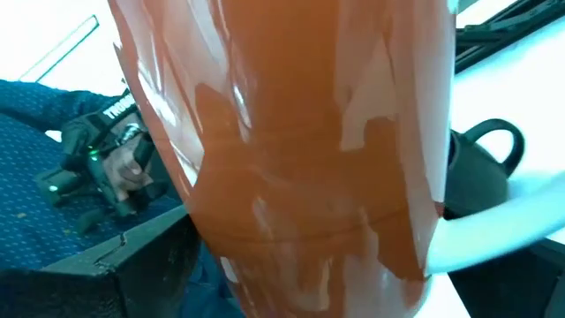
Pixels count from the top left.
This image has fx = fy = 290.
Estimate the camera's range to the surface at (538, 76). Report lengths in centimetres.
39.0 cm
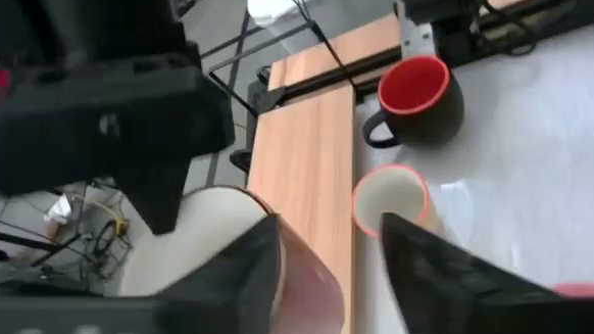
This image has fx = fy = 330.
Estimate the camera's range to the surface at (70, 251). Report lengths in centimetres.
254.7 cm
